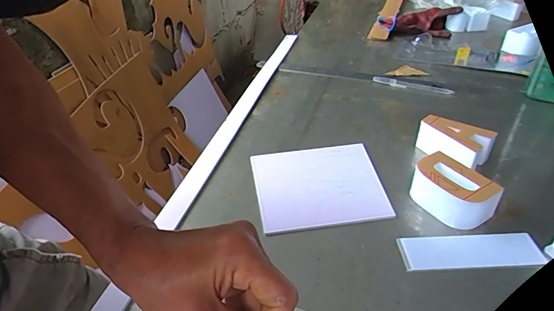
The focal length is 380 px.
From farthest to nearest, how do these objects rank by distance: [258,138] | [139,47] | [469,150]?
[139,47] > [258,138] > [469,150]

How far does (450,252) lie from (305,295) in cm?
15.8

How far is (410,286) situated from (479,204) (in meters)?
0.11

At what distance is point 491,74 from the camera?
0.74m

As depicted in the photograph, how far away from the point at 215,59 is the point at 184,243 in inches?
74.31

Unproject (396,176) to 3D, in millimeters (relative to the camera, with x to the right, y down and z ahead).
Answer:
(152, 27, 485)

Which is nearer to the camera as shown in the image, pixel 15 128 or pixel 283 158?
pixel 15 128

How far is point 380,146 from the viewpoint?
54.3 cm

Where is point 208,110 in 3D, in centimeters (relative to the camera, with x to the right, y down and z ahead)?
(-30.9, -20.5, 171.9)

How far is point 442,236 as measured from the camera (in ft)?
1.33

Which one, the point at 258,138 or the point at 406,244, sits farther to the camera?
the point at 258,138

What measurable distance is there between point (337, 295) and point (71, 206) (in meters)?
0.23

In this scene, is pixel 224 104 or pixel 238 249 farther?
pixel 224 104

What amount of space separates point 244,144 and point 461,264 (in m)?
0.30

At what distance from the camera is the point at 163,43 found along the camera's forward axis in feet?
4.84

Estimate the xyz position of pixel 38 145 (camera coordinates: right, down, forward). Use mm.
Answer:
(-165, -7, 263)

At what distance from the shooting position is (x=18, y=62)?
0.937 ft

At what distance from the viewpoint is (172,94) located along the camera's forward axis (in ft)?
5.16

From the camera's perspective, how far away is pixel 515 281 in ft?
1.18

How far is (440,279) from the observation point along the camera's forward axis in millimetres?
366

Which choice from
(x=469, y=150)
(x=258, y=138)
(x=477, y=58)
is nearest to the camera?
(x=469, y=150)

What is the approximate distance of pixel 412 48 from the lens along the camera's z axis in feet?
2.58

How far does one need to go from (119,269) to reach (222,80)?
6.045 ft
